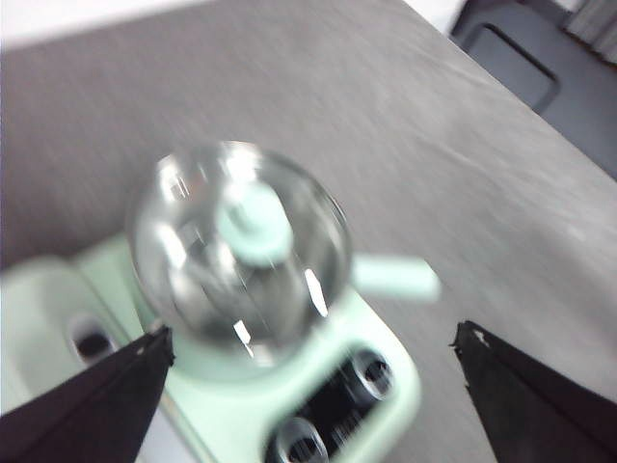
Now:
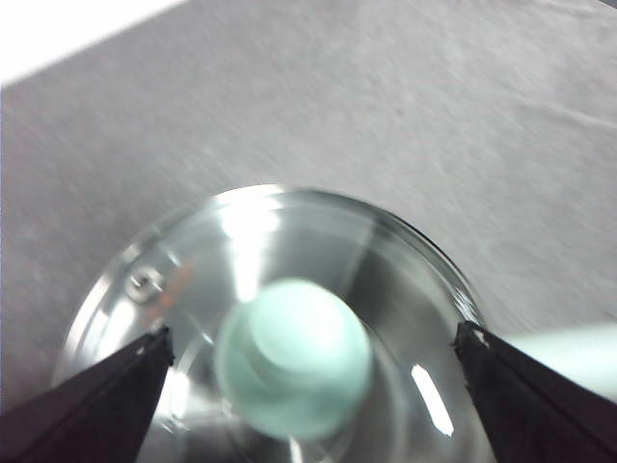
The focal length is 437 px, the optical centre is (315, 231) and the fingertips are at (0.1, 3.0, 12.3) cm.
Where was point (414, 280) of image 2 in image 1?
[324, 228]
